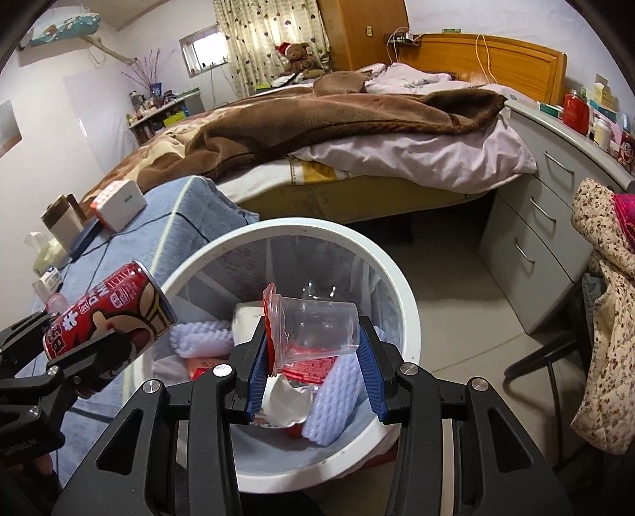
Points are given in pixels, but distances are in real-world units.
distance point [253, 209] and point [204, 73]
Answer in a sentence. The distance separating point [253, 209] and point [204, 73] is roughly 245.6 cm.
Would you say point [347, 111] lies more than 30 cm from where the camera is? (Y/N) Y
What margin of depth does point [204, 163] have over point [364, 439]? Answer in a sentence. The distance from the camera to point [204, 163] minus the distance to point [364, 439] comes out to 50.2 cm.
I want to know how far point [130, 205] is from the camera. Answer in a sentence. The camera sees point [130, 205] at a depth of 36.5 cm.
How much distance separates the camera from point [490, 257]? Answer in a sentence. The distance between the camera and point [490, 257] comes out to 67.4 cm.
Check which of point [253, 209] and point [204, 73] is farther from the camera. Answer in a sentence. Of the two, point [253, 209] and point [204, 73], the farther is point [204, 73].
